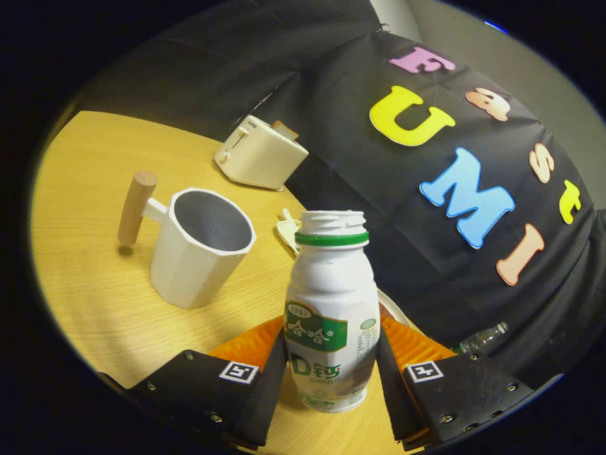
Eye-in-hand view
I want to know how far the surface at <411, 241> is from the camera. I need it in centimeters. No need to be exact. Estimated at 63 cm.
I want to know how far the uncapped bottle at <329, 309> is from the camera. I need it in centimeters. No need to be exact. Estimated at 8 cm.
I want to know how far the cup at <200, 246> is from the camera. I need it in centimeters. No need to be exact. Estimated at 10 cm.
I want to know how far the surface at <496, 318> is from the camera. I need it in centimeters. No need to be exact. Estimated at 48 cm.
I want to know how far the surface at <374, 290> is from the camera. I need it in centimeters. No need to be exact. Estimated at 9 cm.
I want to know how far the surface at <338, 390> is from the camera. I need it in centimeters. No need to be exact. Estimated at 9 cm.
